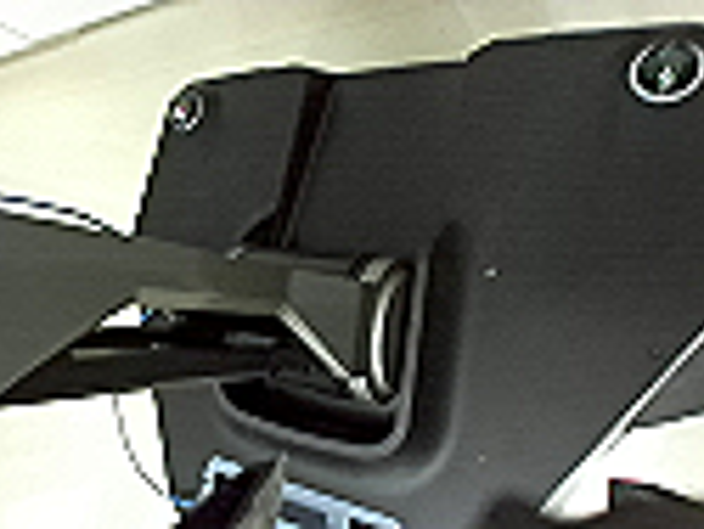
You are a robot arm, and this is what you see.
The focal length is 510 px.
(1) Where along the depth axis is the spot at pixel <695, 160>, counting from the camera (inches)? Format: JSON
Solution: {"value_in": 15.2}
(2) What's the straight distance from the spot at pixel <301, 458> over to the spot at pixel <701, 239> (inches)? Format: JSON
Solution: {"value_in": 14.7}
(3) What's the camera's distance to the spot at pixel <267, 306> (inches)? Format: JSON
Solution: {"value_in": 12.6}
